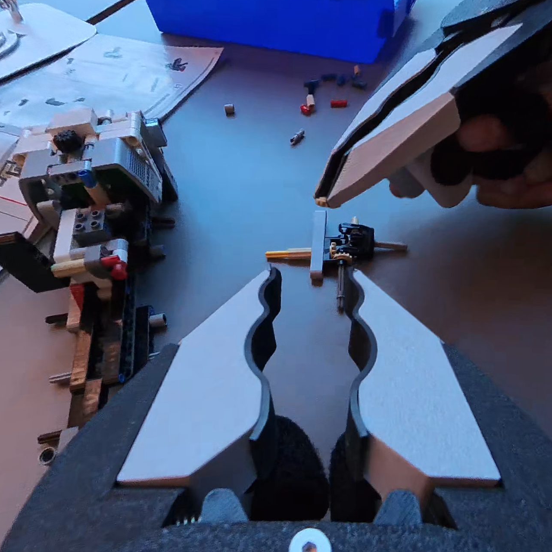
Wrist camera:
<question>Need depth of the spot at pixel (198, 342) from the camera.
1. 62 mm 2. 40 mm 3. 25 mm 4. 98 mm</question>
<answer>4</answer>
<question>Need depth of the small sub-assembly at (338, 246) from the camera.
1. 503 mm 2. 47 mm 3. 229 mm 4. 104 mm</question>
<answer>3</answer>
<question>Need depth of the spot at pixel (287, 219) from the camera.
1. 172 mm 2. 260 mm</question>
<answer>2</answer>
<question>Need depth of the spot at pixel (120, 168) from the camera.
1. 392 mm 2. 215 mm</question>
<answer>2</answer>
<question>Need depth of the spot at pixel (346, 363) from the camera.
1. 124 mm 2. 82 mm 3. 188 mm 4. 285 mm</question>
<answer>3</answer>
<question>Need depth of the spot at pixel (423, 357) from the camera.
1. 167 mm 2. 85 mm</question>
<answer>2</answer>
